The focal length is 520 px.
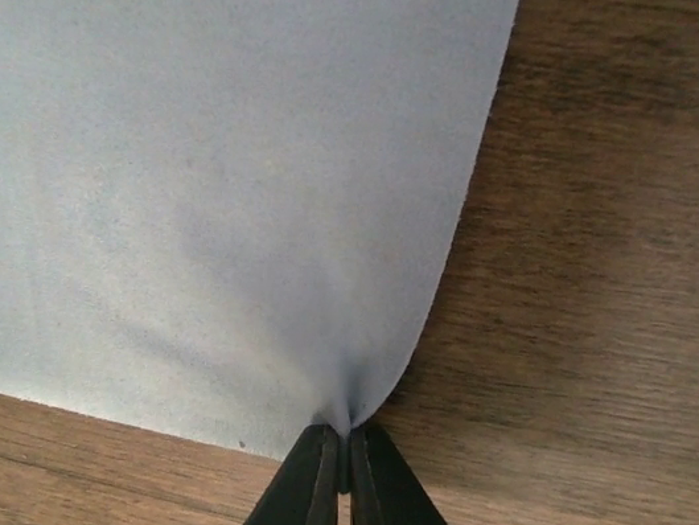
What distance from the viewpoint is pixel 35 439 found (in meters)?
0.112

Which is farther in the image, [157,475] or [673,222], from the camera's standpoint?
[157,475]

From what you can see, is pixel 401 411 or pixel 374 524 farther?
pixel 401 411

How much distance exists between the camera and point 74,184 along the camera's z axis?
0.083m

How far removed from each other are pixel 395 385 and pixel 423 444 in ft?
0.045

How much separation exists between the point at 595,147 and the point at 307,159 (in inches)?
1.52

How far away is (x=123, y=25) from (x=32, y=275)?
0.049 meters

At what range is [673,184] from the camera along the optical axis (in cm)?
6.7

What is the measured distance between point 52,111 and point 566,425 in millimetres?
97

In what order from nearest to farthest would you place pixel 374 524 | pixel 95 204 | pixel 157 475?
pixel 374 524 < pixel 95 204 < pixel 157 475

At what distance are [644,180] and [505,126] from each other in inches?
0.76

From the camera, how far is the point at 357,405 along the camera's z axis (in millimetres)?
90

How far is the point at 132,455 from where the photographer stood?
0.108 m

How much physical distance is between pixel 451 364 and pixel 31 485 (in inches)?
4.18

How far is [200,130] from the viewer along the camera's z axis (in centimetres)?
7.6

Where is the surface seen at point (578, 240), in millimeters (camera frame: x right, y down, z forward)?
(32, -3, 72)

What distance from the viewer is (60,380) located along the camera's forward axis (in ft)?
0.335

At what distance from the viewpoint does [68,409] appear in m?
0.105

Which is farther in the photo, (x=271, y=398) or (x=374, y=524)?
(x=271, y=398)

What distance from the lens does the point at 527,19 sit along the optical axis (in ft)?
0.205

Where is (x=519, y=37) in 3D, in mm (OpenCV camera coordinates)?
(21, -27, 63)

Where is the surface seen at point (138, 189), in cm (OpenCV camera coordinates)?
(-3.4, -1.2, 8.2)

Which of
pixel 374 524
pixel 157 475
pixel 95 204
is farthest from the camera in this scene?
pixel 157 475
